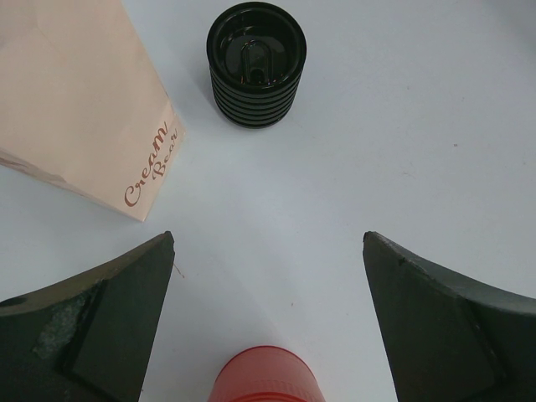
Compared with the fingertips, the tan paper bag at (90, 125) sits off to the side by 11.4 cm left.
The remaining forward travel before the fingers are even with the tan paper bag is 9.1 cm.
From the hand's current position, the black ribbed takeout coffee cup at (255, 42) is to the left.
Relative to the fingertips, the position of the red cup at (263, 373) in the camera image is lower.
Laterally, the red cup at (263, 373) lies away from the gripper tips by 0.4 cm left.
